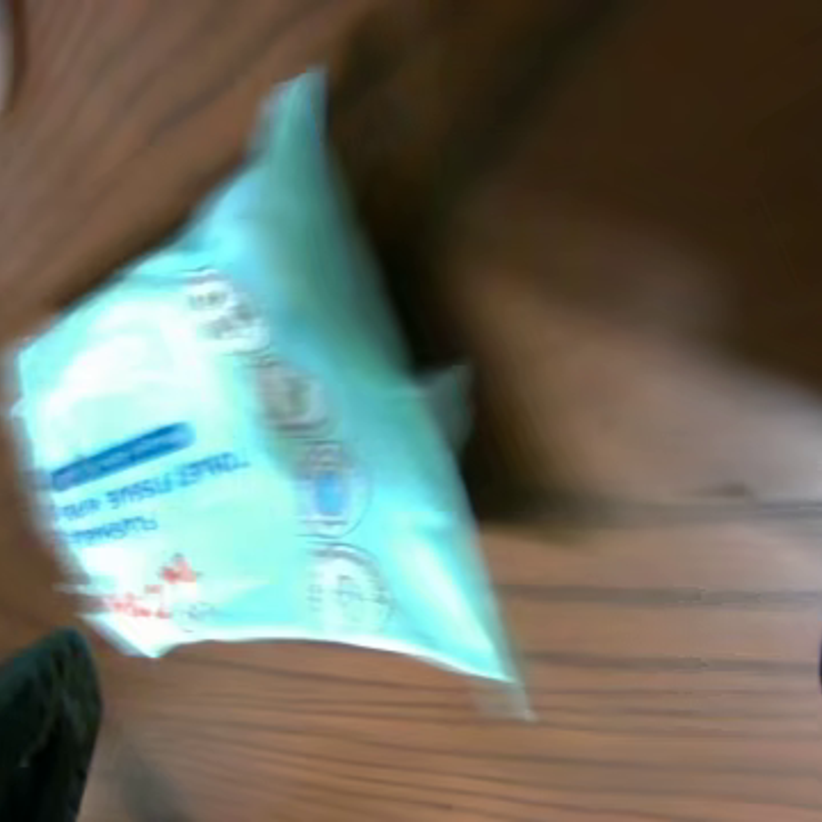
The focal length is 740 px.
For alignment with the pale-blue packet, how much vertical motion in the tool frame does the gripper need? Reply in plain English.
Move 1.4 centimetres up.

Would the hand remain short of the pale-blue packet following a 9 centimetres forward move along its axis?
no

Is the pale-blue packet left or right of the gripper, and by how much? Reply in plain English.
Around 3.4 centimetres left.

